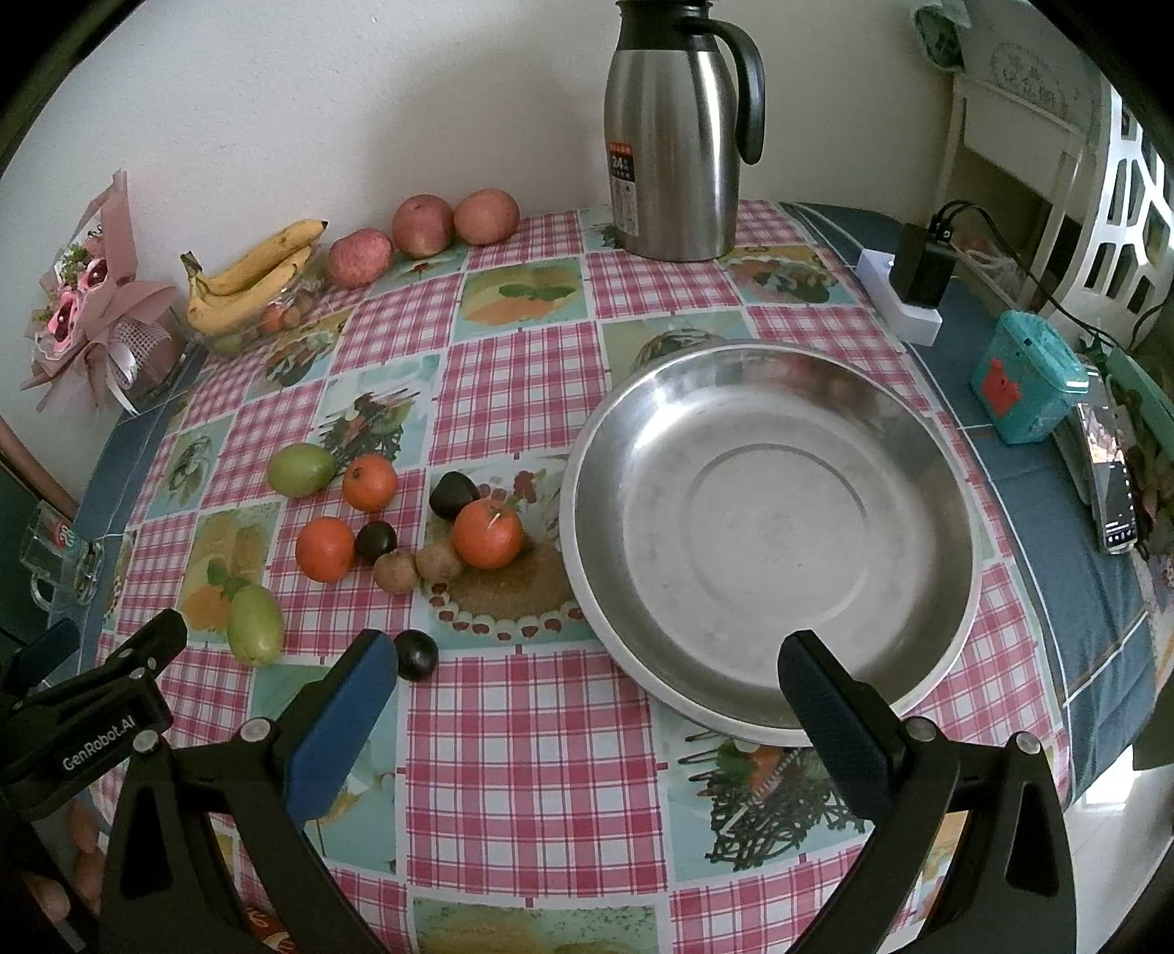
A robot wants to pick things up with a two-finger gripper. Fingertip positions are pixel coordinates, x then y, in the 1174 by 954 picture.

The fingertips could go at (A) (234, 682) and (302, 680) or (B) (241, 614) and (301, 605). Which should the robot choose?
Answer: B

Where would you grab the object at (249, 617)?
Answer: [[274, 582], [278, 682]]

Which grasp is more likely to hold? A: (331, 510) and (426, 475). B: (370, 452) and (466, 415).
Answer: A

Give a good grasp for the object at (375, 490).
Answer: [[344, 522], [408, 462]]

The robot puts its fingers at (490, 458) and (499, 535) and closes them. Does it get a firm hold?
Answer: No

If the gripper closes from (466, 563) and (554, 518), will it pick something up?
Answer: No

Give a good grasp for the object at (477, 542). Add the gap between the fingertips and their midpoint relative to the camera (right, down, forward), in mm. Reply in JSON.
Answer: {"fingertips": [[440, 517], [447, 619]], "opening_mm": 64, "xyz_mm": [-80, 34, 241]}

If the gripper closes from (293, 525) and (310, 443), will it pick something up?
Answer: Yes

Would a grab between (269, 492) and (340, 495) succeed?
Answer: No

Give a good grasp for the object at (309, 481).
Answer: [[312, 513], [324, 443]]

